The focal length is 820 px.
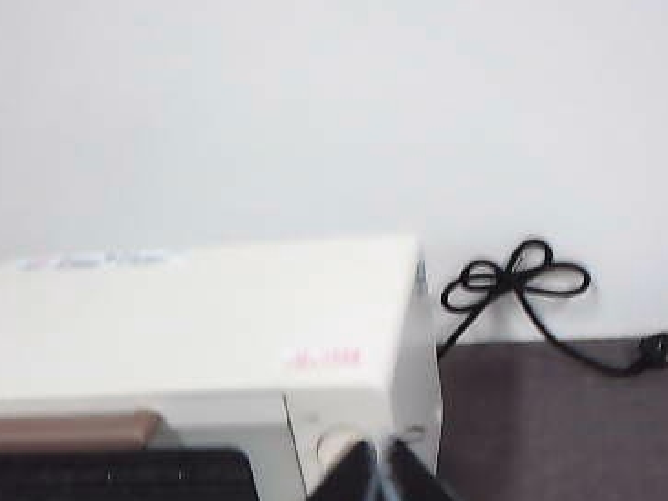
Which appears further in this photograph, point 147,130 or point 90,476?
point 147,130

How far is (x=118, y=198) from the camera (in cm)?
89.1

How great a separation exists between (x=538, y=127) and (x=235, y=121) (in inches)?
11.63

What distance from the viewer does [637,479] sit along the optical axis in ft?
2.131

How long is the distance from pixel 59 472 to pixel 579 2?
22.21 inches

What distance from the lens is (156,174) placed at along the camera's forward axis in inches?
34.30

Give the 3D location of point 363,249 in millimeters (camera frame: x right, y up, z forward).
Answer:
(23, 1, 637)

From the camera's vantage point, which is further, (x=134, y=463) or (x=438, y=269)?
(x=438, y=269)

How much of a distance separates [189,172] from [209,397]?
411 millimetres

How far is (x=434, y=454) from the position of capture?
2.163 ft

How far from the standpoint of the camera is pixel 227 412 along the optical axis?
498 mm

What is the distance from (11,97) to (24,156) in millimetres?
62

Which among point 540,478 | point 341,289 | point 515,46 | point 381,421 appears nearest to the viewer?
point 381,421

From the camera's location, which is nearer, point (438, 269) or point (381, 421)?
point (381, 421)

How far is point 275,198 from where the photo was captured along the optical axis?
0.858 m

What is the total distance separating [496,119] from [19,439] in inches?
19.70

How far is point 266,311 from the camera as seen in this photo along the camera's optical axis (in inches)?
22.47

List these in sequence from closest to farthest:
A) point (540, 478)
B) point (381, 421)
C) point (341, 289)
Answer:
1. point (381, 421)
2. point (341, 289)
3. point (540, 478)

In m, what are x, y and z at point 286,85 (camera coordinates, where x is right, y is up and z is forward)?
(-0.045, 0.158, 0.805)

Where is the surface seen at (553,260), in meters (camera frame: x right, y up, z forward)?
(0.223, -0.010, 0.828)

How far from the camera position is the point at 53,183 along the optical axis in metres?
0.899

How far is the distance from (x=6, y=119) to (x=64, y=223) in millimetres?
120

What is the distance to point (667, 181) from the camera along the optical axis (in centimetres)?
77.7
